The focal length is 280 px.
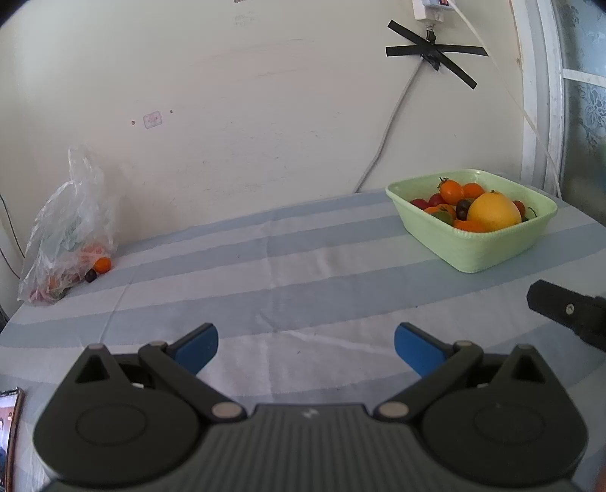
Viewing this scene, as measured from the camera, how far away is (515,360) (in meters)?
0.066

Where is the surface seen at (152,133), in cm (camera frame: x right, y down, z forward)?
(-27.0, -22.0, 39.4)

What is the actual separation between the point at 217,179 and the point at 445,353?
461 millimetres

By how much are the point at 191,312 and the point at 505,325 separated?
0.293 m

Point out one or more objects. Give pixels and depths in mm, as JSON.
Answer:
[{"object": "orange tomato", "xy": [102, 265], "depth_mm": 393}, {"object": "large orange", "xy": [492, 215], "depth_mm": 235}]

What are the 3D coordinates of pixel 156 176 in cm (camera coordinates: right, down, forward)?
(-27.5, -15.3, 43.7)

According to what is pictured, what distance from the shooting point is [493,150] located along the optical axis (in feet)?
1.542

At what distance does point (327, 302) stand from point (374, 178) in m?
0.319

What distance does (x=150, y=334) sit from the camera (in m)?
0.249

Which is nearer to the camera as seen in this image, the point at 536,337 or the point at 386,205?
the point at 536,337

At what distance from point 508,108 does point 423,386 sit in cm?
63.3

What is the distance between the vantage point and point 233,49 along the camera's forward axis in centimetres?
34.0

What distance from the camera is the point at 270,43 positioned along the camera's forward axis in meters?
0.343

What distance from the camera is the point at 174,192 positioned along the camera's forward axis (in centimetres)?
45.9

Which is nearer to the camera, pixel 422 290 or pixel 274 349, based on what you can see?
pixel 274 349

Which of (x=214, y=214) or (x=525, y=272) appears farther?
(x=214, y=214)

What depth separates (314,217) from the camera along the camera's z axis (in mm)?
417

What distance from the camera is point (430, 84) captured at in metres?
0.397
